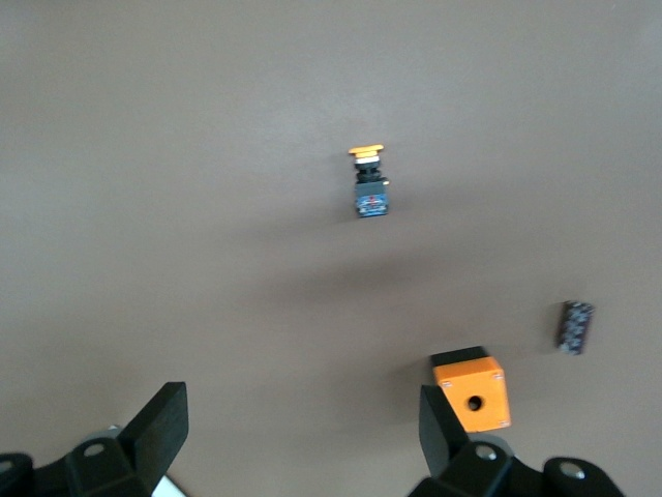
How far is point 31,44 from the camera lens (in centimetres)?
45.5

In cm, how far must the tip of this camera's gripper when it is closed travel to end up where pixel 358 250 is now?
34.2

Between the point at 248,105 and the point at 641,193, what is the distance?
1.567 feet

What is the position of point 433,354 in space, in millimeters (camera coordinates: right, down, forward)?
(132, 138, 527)

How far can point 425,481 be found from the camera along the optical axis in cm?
8.9

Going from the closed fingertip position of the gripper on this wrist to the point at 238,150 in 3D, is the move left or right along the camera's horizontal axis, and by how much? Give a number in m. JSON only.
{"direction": "left", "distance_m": 0.102}

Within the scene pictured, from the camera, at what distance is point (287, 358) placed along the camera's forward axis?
1.751 feet

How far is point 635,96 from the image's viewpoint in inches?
17.73

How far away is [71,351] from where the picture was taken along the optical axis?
0.540 m

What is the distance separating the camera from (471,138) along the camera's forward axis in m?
0.465

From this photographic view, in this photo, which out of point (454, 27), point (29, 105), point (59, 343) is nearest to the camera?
point (454, 27)

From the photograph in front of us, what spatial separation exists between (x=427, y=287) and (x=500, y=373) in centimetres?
12.9

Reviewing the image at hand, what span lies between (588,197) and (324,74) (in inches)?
13.58

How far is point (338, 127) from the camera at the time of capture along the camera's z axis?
466 millimetres

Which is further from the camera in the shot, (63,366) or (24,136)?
(63,366)

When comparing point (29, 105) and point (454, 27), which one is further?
point (29, 105)

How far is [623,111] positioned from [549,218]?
0.143m

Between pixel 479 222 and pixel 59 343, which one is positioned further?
pixel 59 343

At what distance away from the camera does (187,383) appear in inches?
21.48

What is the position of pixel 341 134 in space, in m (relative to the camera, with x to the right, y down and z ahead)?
(0.010, -0.136, 0.468)

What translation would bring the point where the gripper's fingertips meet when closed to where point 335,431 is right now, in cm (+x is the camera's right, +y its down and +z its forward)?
(1.4, 19.3, 39.2)

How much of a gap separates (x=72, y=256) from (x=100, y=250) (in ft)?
0.128

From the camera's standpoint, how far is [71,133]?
476 mm

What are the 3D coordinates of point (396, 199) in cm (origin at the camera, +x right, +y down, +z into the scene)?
(7.6, -6.1, 48.3)

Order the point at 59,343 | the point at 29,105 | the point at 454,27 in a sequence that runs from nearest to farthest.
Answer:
the point at 454,27 → the point at 29,105 → the point at 59,343

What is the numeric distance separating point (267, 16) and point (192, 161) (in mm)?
184

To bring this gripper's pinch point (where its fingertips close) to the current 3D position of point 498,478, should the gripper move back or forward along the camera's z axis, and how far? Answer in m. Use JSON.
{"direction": "back", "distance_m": 0.069}
